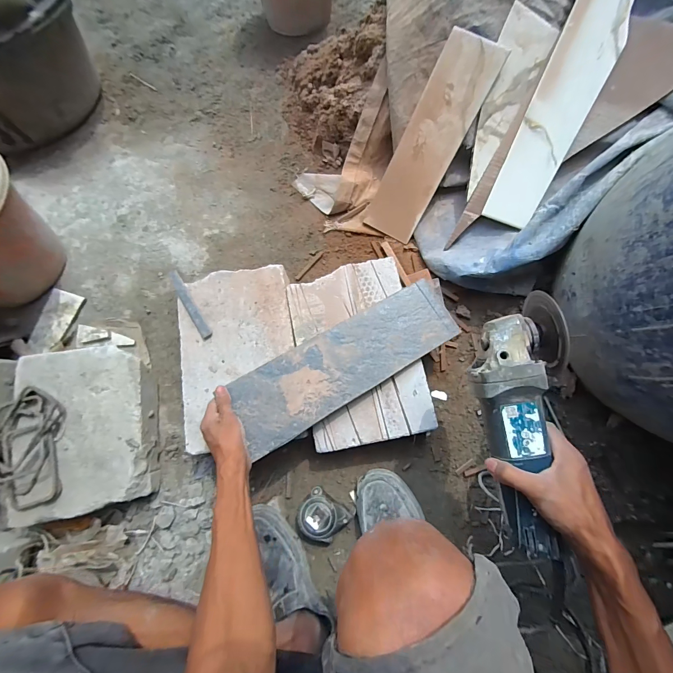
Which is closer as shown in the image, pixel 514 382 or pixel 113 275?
pixel 514 382

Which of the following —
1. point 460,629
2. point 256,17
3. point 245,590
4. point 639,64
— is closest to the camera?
point 460,629

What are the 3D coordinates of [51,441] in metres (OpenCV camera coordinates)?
(-0.449, 0.166, 0.522)

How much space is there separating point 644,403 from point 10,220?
953 millimetres

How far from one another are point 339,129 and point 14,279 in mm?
656

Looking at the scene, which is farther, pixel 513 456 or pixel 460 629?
pixel 513 456

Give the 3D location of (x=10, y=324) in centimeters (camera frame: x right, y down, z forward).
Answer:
(-64.0, -2.4, 65.2)

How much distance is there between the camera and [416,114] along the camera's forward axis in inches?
23.50

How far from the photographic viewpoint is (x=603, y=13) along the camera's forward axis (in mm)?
492

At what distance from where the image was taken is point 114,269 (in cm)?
67.8

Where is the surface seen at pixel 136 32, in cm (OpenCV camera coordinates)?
(-60.5, -91.8, 100.0)

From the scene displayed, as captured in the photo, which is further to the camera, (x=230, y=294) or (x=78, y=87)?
(x=78, y=87)

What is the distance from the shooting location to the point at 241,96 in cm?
87.9

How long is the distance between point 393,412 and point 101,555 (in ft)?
1.659

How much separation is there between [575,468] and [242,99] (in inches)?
41.36

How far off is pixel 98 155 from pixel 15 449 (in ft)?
2.226

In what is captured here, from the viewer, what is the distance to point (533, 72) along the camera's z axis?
556 mm

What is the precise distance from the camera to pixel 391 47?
0.565 m

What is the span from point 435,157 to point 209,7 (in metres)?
0.982

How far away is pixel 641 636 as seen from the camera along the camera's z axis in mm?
275

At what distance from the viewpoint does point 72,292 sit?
661 mm

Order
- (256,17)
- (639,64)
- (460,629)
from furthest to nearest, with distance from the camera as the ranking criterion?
(256,17) → (639,64) → (460,629)

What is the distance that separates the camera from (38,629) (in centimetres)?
25.3
